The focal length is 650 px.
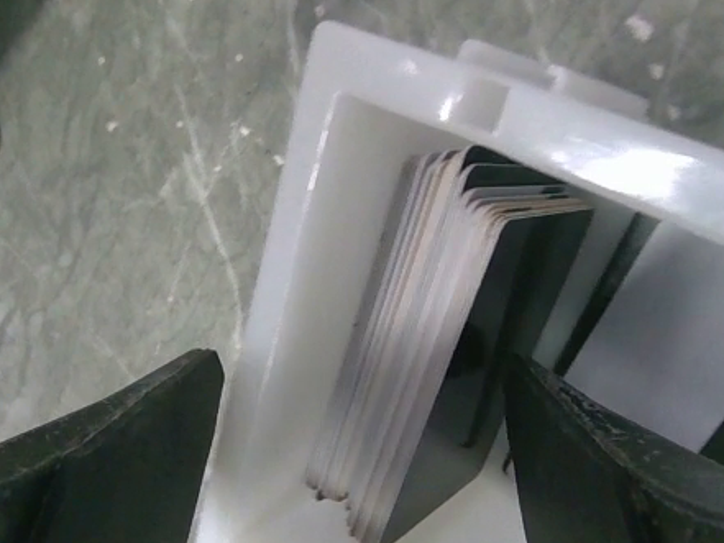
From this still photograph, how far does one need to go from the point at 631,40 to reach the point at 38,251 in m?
0.239

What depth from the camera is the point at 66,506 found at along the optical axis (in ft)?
0.271

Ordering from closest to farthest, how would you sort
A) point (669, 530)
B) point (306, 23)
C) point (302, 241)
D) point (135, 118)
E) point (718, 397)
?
point (669, 530) → point (302, 241) → point (718, 397) → point (306, 23) → point (135, 118)

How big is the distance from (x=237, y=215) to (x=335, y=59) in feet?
0.395

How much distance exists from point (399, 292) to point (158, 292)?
141 millimetres

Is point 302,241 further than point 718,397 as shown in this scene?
No

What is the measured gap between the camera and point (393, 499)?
140 millimetres

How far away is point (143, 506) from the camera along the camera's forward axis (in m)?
0.108

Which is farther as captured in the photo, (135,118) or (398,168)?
(135,118)

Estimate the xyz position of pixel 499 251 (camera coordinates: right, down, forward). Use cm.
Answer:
(2.6, -0.4, 12.2)

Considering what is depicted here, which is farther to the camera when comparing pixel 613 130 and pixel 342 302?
pixel 342 302

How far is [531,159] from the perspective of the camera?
0.301 ft

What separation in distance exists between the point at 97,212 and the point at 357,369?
0.157m

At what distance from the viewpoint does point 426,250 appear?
128mm

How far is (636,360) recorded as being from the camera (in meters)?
0.152

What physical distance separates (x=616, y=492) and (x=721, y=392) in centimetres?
7.9

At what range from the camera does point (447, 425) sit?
14.3 centimetres

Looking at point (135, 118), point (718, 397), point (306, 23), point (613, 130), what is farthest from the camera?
point (135, 118)

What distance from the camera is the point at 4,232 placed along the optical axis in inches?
11.15

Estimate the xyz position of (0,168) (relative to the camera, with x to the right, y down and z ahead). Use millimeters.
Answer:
(-151, -43, 275)

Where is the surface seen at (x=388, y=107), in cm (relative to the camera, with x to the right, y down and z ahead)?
(0.4, -2.6, 10.4)

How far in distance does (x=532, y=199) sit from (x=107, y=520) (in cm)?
9.7

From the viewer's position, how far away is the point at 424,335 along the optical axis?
0.130 m
